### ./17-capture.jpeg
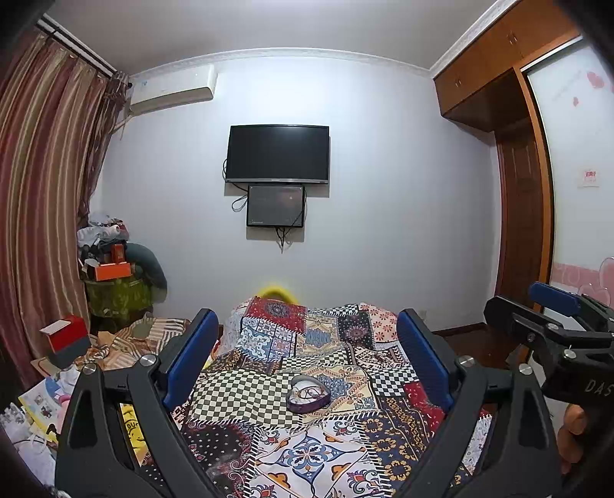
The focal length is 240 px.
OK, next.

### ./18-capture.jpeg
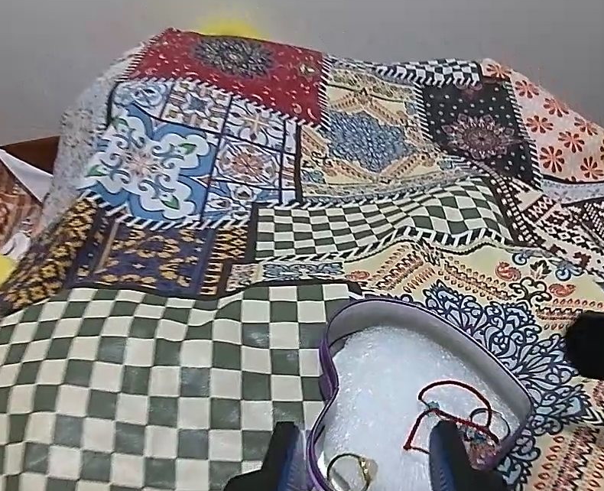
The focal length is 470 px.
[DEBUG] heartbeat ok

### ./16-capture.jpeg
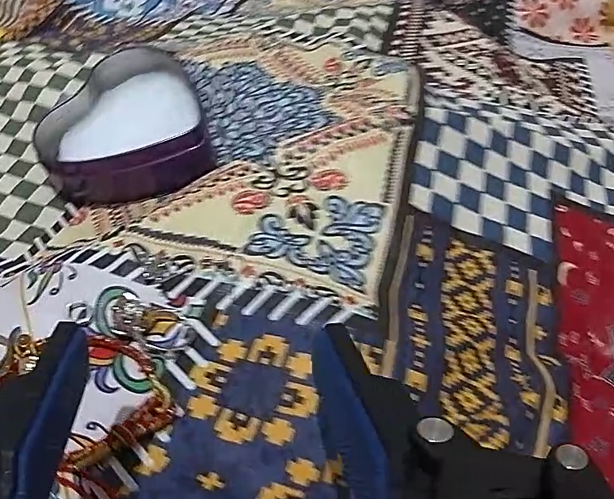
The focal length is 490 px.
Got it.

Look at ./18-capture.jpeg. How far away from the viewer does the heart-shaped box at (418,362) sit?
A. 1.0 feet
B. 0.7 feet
B.
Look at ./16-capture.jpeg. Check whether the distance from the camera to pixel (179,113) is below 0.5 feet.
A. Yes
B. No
B.
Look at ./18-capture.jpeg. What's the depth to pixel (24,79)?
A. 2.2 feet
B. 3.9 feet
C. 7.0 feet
B.
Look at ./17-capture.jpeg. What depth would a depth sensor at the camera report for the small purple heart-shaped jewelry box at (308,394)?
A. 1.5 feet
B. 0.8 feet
A.
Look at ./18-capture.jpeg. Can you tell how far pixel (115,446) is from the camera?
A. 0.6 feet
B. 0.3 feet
A.
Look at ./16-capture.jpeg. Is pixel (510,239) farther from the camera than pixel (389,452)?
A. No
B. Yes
B.
